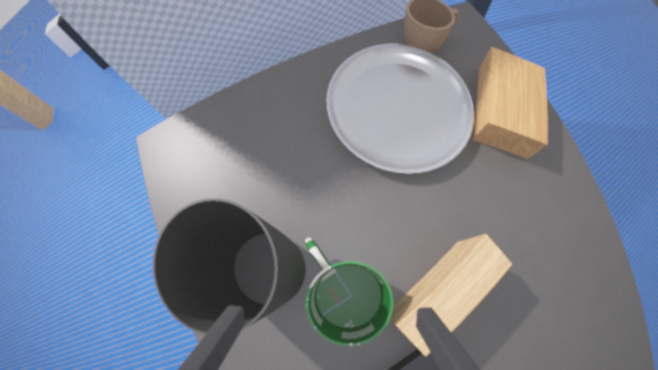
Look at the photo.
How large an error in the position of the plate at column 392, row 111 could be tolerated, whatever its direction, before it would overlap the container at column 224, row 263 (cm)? 14 cm
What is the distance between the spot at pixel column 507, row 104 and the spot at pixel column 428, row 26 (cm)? 21 cm
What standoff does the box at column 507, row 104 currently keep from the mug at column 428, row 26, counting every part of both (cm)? 7 cm
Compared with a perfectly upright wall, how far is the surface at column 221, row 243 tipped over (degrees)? 1°
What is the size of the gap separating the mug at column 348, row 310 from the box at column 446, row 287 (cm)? 1 cm
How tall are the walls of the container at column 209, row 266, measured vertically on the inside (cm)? 19 cm
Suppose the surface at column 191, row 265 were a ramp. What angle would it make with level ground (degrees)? 89°
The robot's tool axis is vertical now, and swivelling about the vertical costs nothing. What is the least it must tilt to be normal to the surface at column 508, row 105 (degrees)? 0°
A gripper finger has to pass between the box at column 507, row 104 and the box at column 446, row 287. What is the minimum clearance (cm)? 16 cm
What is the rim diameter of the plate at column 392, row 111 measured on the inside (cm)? 21 cm
